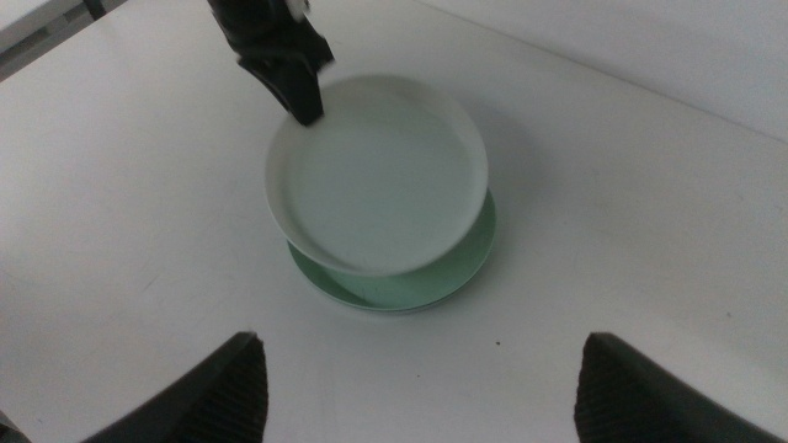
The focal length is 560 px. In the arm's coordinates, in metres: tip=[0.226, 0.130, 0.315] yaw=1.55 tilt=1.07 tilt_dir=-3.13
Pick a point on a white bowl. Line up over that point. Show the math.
White bowl: pixel (374, 172)
Going straight down, the gripper lands: below the picture
Error right in the picture ≈ -0.035 m
Error up in the picture ≈ 0.299 m
Picture right, in the arm's axes = (cos(yaw), sin(yaw)) = (cos(1.55), sin(1.55)) = (0.021, 1.000)
Picture up, in the arm's axes = (-sin(yaw), cos(yaw)) = (-1.000, 0.021)
Move = error right · picture right + error up · picture up = -0.035 · (0.021, 1.000) + 0.299 · (-1.000, 0.021) = (-0.300, -0.029) m
Target = tip + move = (0.226, 0.130) + (-0.300, -0.029) = (-0.074, 0.101) m
Distance to move = √((-0.300)² + (-0.029)²) = 0.301 m
Lined up already (within 0.02 m)? 0.301 ≥ 0.02, so no
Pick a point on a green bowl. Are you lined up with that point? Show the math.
Green bowl: pixel (419, 289)
Going straight down, the gripper lands: below the picture
Error right in the picture ≈ 0.000 m
Error up in the picture ≈ 0.211 m
Picture right, in the arm's axes = (cos(yaw), sin(yaw)) = (cos(1.55), sin(1.55)) = (0.021, 1.000)
Picture up, in the arm's axes = (-sin(yaw), cos(yaw)) = (-1.000, 0.021)
Move = error right · picture right + error up · picture up = 0.000 · (0.021, 1.000) + 0.211 · (-1.000, 0.021) = (-0.211, 0.004) m
Target = tip + move = (0.226, 0.130) + (-0.211, 0.004) = (0.015, 0.134) m
Distance to move = √((-0.211)² + 0.004²) = 0.211 m
Lined up (within 0.02 m)? 0.211 ≥ 0.02, so no
